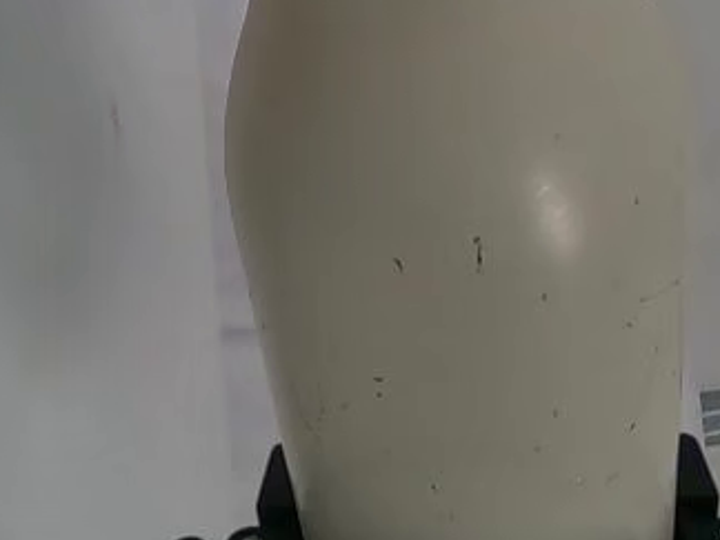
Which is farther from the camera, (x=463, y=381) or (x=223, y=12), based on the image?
(x=223, y=12)

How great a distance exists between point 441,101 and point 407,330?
3.2 centimetres

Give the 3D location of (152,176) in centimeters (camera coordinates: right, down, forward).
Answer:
(-9.9, -4.6, 43.0)

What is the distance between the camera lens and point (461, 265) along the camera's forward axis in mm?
109

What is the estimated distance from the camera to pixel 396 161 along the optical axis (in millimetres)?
105

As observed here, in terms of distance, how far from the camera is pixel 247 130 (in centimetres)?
11.7

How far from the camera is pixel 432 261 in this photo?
0.361 feet

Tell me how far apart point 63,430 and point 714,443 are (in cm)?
62.2

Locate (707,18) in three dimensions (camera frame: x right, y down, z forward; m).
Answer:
(0.297, -0.215, 0.707)

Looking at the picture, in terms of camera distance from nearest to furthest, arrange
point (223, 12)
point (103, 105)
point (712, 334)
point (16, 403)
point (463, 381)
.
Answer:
point (463, 381) < point (16, 403) < point (103, 105) < point (223, 12) < point (712, 334)

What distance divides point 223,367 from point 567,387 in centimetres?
43.2

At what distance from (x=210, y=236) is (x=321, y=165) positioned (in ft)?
1.414

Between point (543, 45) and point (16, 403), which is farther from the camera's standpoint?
point (16, 403)

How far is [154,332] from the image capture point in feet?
1.363

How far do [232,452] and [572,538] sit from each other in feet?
1.398

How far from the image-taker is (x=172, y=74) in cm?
48.3

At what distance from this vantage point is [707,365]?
0.758m

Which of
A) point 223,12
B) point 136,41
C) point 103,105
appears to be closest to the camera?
point 103,105

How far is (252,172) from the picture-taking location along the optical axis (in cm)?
11.7

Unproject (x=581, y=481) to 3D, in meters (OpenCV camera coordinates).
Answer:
(0.033, 0.031, 0.130)

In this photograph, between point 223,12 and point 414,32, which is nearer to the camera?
point 414,32

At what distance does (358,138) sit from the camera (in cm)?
10.5

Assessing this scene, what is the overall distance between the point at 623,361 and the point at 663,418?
0.019 m
